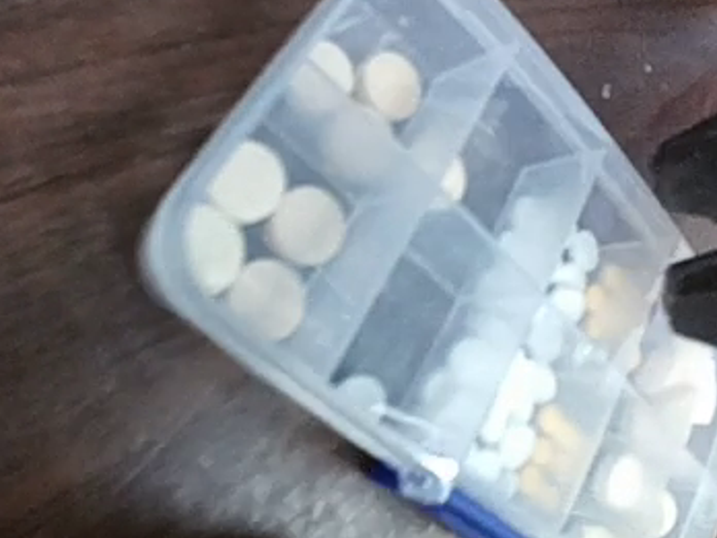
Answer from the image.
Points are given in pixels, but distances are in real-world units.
**Pixel 715,520 to pixel 369,328, how far?**
They're about 3.6 inches apart.

**Camera distance of pixel 326,106?**
It's about 3.9 inches away.

**Pixel 326,106 from pixel 50,458, distance?**
Around 2.5 inches, point to point.

**Is the distance from the camera to pixel 50,458 smaller than the distance from the camera to pixel 462,326? Reply YES or NO.**
YES.

**is pixel 715,520 behind pixel 137,390 depth-wise
Reply YES or NO.**
YES.

**Can you tell how far pixel 703,473 is from the camera?**
Around 5.0 inches.

